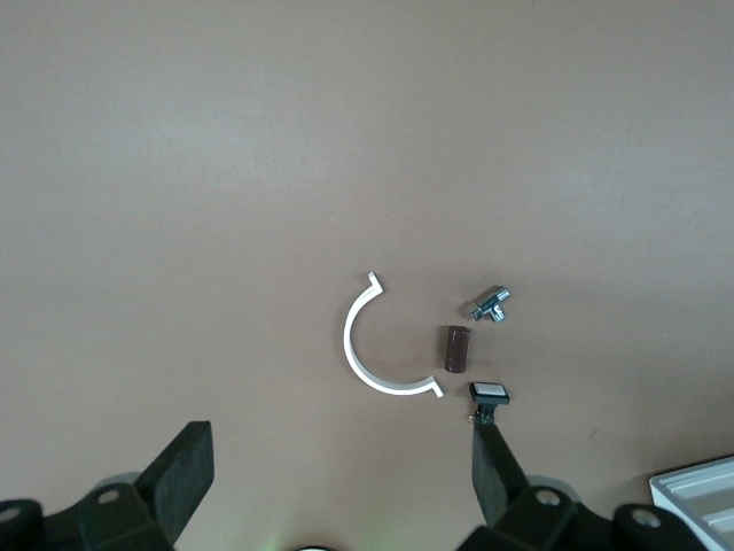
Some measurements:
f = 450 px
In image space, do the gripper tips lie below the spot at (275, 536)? no
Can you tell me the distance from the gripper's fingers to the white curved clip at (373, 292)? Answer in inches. 17.3 in
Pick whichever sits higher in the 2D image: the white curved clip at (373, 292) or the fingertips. the white curved clip at (373, 292)
